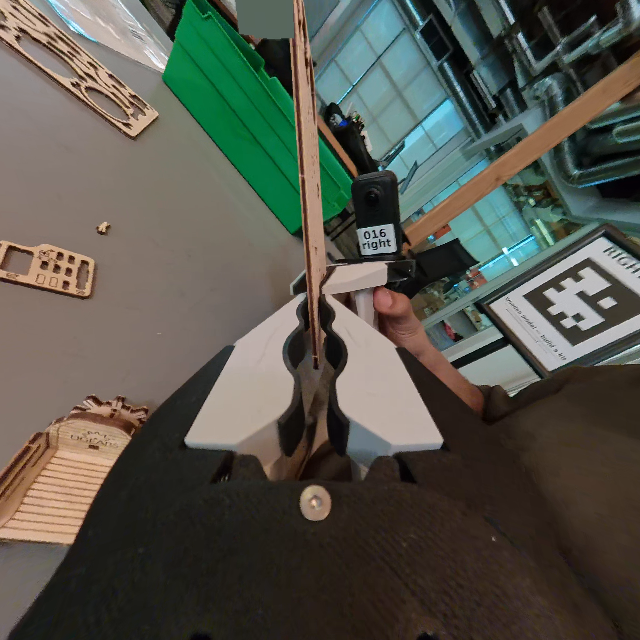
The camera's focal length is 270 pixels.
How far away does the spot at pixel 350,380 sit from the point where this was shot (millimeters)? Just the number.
82
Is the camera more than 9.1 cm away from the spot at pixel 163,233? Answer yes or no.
yes
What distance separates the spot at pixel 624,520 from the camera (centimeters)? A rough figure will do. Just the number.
15
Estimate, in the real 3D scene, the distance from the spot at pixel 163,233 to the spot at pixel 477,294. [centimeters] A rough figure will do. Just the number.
404
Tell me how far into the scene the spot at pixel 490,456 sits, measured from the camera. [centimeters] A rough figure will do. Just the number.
6
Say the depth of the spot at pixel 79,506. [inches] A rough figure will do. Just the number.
3
